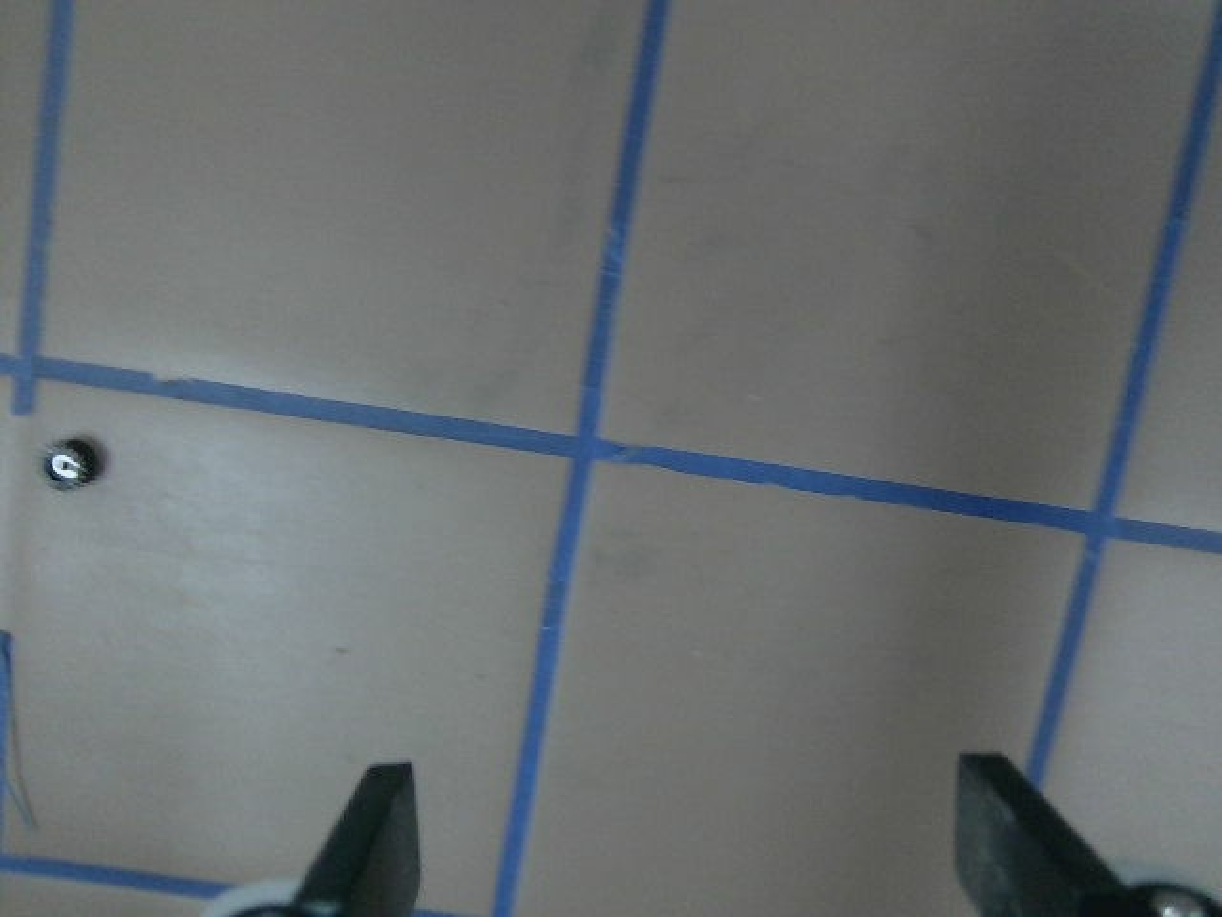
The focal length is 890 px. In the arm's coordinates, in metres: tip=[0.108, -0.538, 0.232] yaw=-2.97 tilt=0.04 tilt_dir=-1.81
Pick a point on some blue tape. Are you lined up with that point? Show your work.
Blue tape: pixel (65, 29)
Going straight down, the gripper lands at: (634, 547)
Gap right in the picture ~ -0.234 m
Gap up in the picture ~ 0.225 m
Picture right, in the arm's axes = (cos(yaw), sin(yaw)) = (cos(-2.97), sin(-2.97)) = (-0.985, -0.171)
Picture up, in the arm's axes = (-sin(yaw), cos(yaw)) = (0.171, -0.985)
Move = gap right * picture right + gap up * picture up = -0.234 * (-0.985, -0.171) + 0.225 * (0.171, -0.985) = (0.269, -0.182) m
New position = tip + move = (0.108, -0.538) + (0.269, -0.182) = (0.377, -0.720) m
Length of the move = sqrt(0.269**2 + (-0.182)**2) = 0.325 m
Lined up (within 0.02 m)? 0.325 >= 0.02, so no
